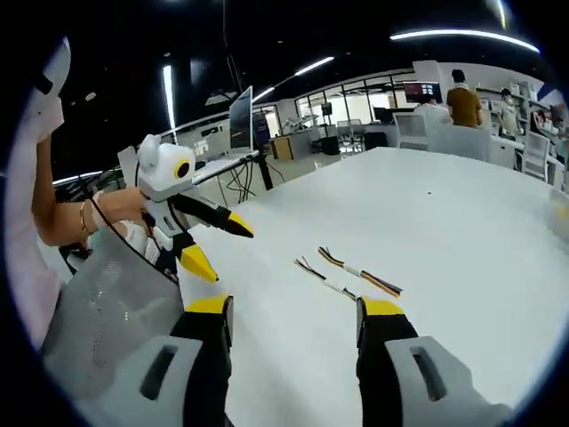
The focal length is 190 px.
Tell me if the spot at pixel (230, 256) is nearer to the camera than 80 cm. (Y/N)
Y

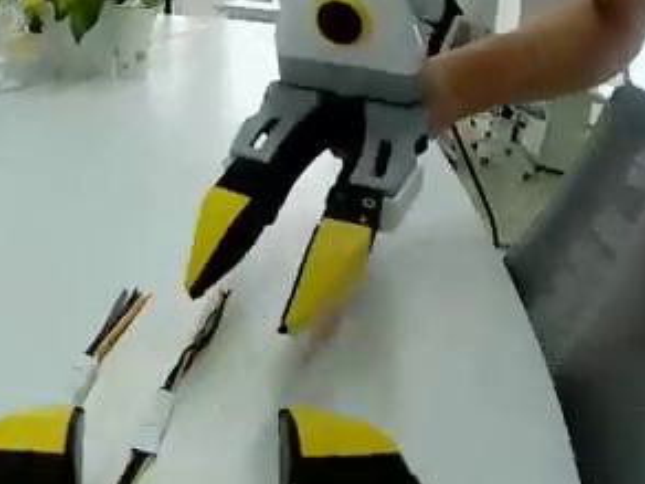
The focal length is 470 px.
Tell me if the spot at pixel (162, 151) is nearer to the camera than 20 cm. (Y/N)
N

